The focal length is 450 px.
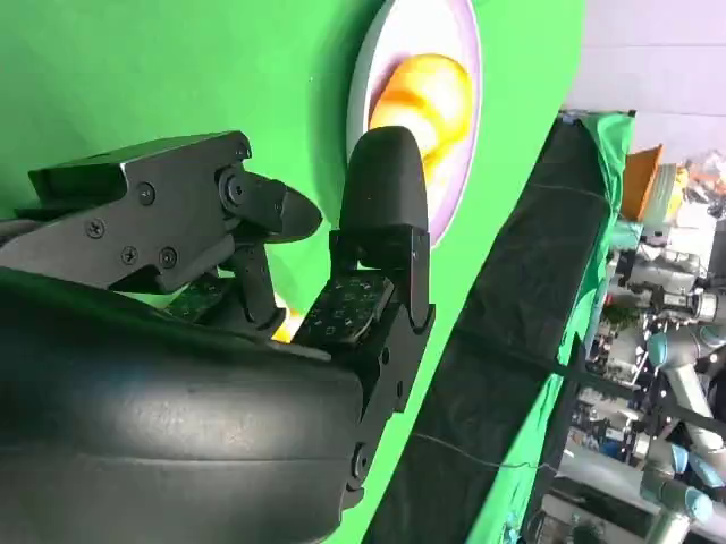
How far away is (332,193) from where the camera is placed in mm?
296

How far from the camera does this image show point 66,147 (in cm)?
15.4

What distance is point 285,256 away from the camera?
0.897 ft

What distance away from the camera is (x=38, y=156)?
14.8cm

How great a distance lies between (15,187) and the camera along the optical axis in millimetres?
147

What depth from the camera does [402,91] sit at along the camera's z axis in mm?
284

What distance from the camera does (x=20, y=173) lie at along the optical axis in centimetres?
14.6

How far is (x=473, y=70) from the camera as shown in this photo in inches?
14.29

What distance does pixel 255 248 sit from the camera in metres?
0.13
